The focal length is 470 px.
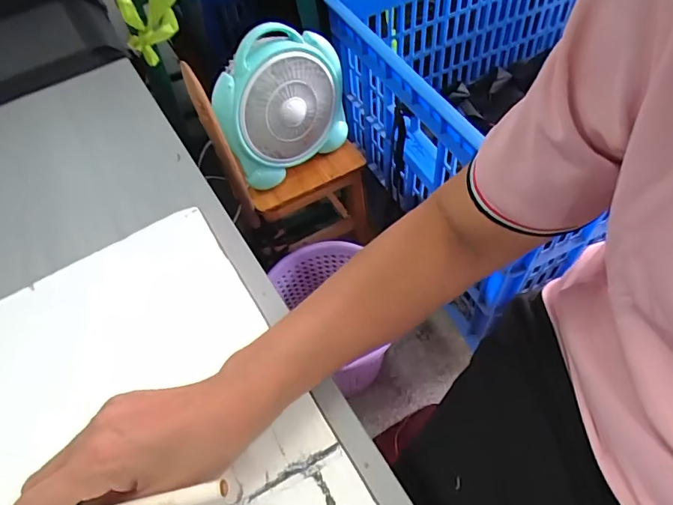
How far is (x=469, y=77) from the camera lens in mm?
1233

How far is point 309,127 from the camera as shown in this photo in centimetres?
85.4

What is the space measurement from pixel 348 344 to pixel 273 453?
0.280 ft

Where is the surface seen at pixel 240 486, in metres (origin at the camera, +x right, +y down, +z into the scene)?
(-0.060, 0.147, 0.297)

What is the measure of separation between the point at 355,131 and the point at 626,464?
0.92m

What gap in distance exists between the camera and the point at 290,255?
949mm

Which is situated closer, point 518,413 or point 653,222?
point 653,222

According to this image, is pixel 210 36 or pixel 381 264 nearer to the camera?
pixel 381 264

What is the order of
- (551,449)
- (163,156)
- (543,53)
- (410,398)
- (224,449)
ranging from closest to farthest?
(224,449)
(551,449)
(163,156)
(410,398)
(543,53)

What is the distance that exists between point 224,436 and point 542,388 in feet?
1.02

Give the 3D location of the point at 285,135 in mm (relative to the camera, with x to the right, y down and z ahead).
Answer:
(-86, -197, 793)

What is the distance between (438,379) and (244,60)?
77.6 centimetres

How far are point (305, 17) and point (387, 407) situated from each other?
2.778 ft

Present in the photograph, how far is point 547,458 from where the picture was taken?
0.42 meters

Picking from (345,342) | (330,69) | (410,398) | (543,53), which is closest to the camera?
(345,342)

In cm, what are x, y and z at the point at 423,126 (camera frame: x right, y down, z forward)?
(14.8, -21.5, 80.2)

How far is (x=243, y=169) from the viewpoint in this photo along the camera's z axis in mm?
820

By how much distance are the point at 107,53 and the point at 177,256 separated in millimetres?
335

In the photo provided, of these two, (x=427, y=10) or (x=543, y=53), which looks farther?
(x=543, y=53)

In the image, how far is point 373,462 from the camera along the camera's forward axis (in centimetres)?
30.4

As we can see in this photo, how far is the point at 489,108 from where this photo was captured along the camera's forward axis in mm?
1177

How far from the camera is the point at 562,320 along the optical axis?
1.264 ft

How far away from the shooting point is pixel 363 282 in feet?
1.12
